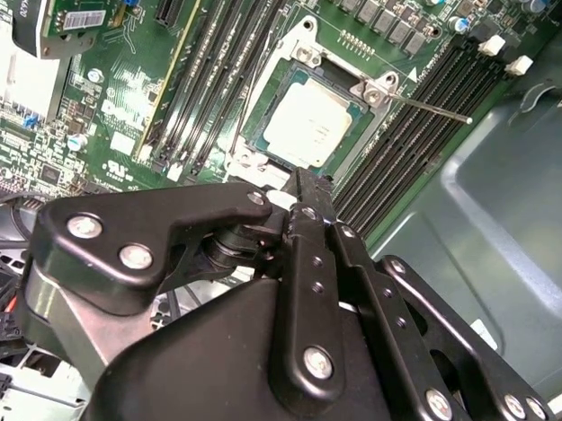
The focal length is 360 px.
What's the depth of the thin locking lever located at x=437, y=109 in this frame? Measure in mm. Digits only.
160
Next: depth of the spot at pixel x=97, y=170 minus depth of the spot at pixel x=311, y=371. Measure in mm. Digits only.
173
From the thin locking lever located at x=437, y=109, how far is the spot at pixel x=284, y=320? Measure in mm. Digits only.
132
If you measured straight from the spot at pixel x=97, y=170 to the spot at pixel x=480, y=31 with a ruler, what would you get? Measure in mm. Digits only.
237
